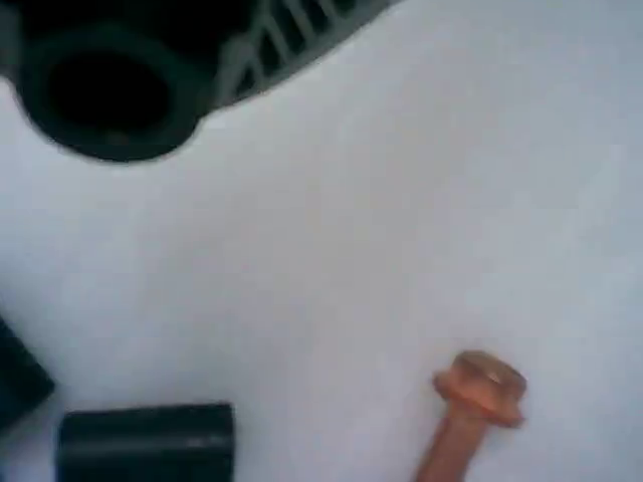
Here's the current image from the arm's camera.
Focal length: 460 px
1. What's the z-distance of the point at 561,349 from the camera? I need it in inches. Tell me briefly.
The estimated depth of the point at 561,349 from the camera is 9.2 in.
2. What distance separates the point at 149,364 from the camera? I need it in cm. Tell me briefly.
The camera is separated from the point at 149,364 by 21.0 cm.
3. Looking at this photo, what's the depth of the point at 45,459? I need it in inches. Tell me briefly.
From the lens, the point at 45,459 is about 7.8 in away.
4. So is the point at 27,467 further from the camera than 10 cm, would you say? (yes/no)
Yes.
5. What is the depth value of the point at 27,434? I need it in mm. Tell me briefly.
The range from the camera to the point at 27,434 is 199 mm.
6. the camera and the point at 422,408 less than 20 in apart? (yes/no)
Yes.
